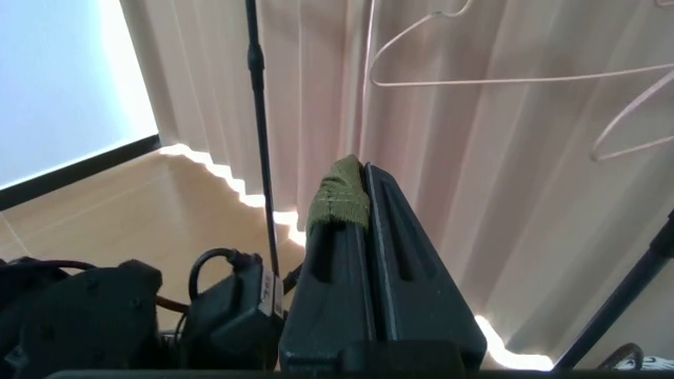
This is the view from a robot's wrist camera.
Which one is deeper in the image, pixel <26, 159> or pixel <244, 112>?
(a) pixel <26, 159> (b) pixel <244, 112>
a
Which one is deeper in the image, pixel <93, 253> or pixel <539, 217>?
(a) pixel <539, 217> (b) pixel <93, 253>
b
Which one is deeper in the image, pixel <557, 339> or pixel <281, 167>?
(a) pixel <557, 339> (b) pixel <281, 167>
b
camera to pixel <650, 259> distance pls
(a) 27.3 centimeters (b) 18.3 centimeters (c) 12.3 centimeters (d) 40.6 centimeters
d
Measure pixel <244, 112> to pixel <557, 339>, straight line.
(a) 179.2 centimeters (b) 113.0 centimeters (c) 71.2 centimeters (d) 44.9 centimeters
b
